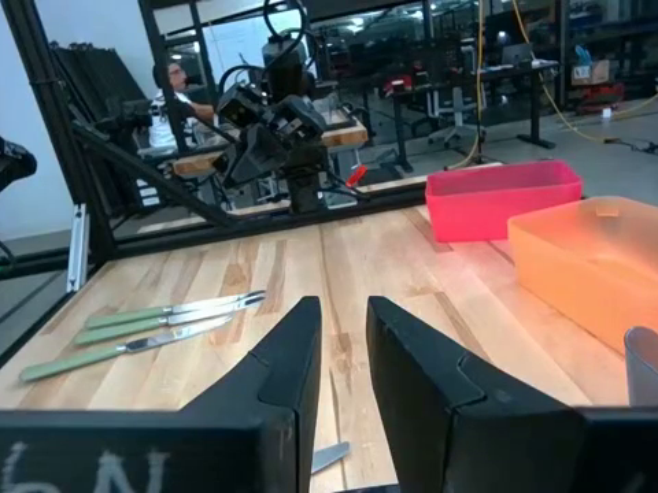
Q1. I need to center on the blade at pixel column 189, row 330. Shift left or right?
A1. Left

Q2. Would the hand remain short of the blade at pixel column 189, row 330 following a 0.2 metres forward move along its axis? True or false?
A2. True

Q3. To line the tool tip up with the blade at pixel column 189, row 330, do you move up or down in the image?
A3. Down

